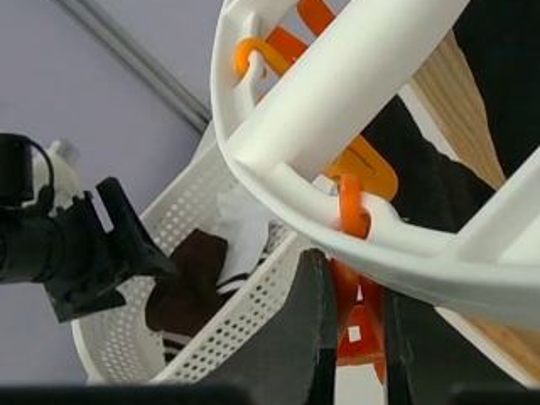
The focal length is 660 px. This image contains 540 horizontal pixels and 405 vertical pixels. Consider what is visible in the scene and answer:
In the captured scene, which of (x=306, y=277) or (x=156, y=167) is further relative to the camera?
(x=156, y=167)

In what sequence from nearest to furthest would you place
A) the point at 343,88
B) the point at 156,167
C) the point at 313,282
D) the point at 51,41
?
the point at 313,282 < the point at 343,88 < the point at 51,41 < the point at 156,167

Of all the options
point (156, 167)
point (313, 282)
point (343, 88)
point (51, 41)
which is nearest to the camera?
point (313, 282)

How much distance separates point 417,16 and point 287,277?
57.7 cm

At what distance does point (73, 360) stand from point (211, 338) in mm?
318

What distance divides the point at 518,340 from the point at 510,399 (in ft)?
1.755

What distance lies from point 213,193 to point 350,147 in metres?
0.718

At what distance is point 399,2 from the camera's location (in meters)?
0.143

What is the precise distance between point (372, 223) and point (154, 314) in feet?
2.505

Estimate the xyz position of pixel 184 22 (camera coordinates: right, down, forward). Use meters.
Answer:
(-0.112, -0.241, 0.906)

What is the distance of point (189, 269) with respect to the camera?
0.823 meters

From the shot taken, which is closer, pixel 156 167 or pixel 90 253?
pixel 90 253

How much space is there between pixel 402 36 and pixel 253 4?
0.082 meters

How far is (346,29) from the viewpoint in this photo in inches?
5.81

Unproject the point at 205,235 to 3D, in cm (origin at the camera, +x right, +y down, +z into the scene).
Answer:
(-7.9, 4.1, 85.6)

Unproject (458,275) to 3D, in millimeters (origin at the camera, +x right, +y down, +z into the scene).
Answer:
(28, 11, 95)

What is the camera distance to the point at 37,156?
0.609 metres

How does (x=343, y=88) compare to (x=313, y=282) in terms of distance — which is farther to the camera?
(x=343, y=88)

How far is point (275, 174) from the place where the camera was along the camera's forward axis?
146 millimetres

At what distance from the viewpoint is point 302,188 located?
0.138m

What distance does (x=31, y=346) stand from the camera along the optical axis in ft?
2.879

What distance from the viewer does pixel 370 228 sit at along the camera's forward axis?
11.8 centimetres

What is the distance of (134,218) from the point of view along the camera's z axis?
2.179 feet
